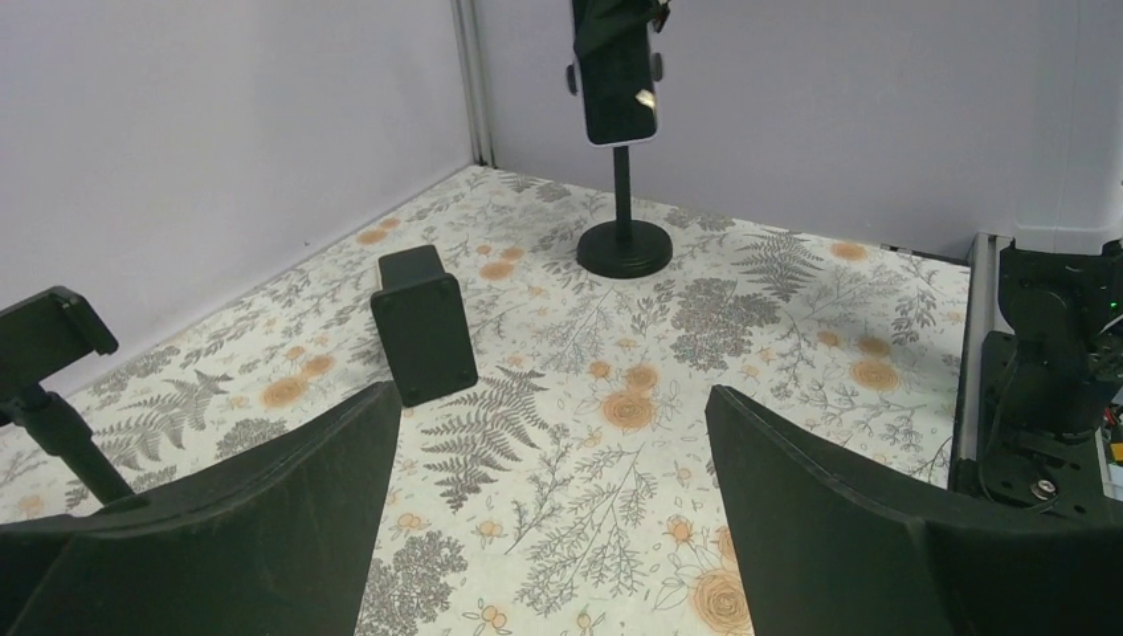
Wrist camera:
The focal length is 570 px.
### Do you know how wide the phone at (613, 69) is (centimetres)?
around 6.9 cm

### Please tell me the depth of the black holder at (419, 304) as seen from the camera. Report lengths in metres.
around 0.450 m

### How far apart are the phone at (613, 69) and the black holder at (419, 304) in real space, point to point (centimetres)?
around 28.4 cm

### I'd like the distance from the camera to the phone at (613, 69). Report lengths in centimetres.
around 52.8 cm

